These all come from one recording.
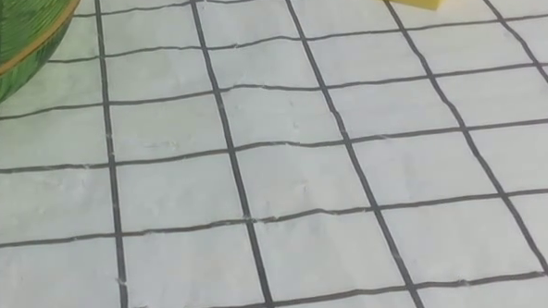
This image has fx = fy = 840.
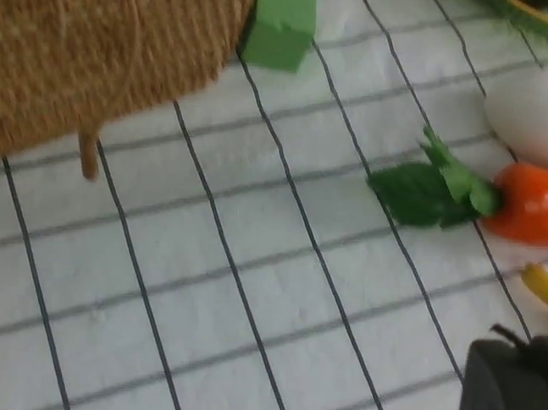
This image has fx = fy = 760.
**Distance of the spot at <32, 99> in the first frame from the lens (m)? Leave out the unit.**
0.354

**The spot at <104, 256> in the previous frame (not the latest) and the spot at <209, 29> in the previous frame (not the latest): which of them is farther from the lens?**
spot at <209, 29> in the previous frame (not the latest)

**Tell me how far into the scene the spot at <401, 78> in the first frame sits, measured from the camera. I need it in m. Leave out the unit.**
0.376

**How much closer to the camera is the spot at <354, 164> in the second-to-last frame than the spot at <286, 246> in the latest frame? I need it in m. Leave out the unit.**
0.071

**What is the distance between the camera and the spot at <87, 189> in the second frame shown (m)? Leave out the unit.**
0.384

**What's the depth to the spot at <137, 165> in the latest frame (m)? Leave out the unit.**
0.397

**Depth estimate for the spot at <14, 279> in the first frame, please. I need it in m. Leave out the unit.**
0.276

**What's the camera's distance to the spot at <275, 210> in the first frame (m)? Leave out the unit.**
0.307

